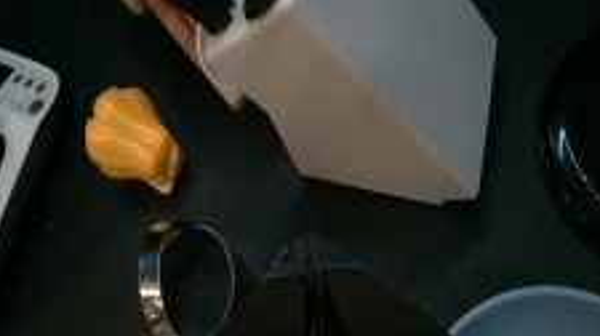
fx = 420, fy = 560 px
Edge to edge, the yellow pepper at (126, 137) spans 62 mm.
